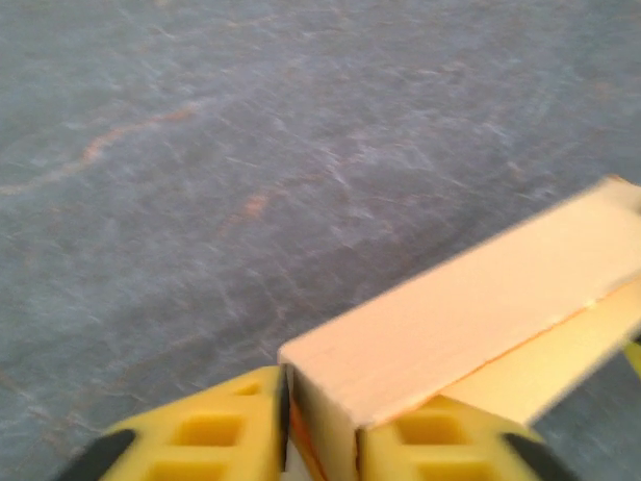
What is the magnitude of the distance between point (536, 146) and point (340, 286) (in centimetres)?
21.4

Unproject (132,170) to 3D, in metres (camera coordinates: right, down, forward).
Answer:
(-0.119, -0.045, 0.256)

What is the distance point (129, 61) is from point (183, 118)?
0.081m

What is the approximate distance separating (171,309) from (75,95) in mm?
190

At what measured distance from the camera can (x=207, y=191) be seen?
25.4 cm

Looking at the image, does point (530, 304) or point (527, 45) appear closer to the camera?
point (530, 304)

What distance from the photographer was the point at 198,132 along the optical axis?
28.3 cm

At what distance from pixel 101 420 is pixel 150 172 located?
147 mm

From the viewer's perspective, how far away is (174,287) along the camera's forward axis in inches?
8.44

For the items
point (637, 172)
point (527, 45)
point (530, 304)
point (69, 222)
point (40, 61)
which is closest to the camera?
point (530, 304)

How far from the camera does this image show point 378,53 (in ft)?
1.227

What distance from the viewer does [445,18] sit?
433mm

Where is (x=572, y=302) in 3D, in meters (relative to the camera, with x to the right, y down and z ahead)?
(0.056, 0.014, 0.092)

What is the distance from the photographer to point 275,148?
0.284 metres

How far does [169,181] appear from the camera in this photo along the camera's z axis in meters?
0.255

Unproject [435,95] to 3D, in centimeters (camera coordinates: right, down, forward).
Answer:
(9.8, -12.3, 34.7)

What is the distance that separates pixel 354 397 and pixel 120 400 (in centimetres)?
14.8

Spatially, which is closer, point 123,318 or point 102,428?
point 102,428

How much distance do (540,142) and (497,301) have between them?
0.290 meters

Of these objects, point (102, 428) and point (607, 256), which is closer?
point (607, 256)

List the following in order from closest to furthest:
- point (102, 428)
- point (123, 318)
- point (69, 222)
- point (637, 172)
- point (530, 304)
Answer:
point (530, 304) → point (102, 428) → point (123, 318) → point (69, 222) → point (637, 172)

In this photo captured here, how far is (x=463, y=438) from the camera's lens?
0.207 feet

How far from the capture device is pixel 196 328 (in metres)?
0.203
